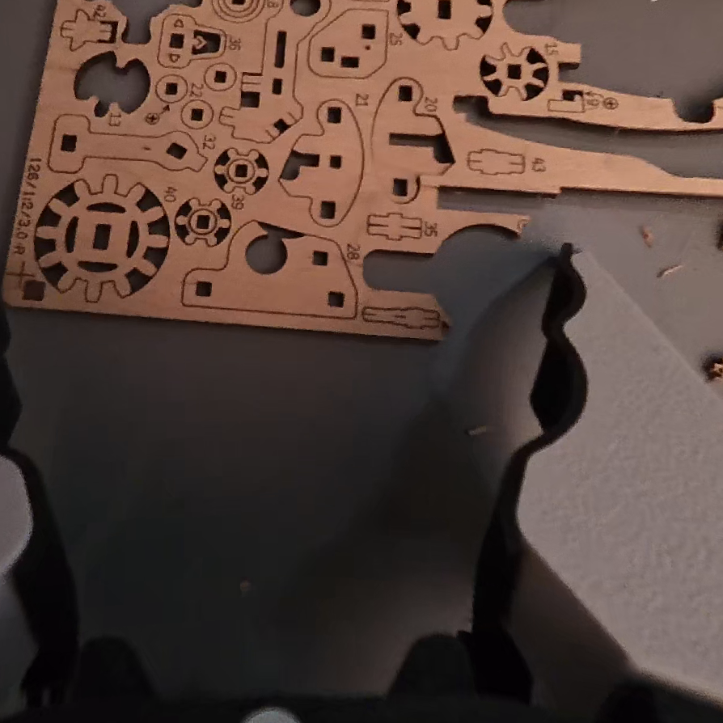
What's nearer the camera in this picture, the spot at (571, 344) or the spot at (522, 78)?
The spot at (571, 344).

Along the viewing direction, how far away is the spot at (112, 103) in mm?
147 mm.

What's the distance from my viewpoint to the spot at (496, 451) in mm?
145 mm.

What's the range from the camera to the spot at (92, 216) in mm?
139 mm.

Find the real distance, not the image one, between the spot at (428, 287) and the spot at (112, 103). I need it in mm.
88 mm.

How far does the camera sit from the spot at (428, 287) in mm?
149 mm.

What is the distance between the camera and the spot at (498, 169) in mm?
150 mm.

